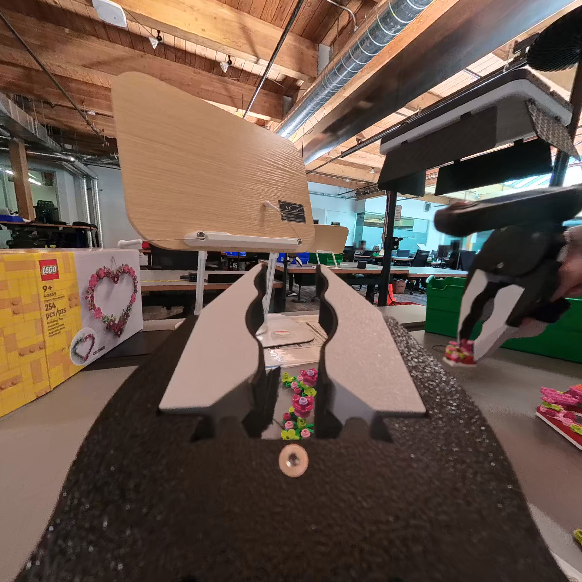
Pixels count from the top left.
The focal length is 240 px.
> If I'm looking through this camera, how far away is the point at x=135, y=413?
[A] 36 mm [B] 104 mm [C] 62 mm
C
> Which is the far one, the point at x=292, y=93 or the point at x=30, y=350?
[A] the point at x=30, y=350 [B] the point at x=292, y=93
B
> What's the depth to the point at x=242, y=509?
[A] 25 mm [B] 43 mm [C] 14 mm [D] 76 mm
B
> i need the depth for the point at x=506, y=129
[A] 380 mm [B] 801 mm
A
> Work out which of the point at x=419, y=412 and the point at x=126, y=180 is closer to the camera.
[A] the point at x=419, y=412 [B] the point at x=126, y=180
A
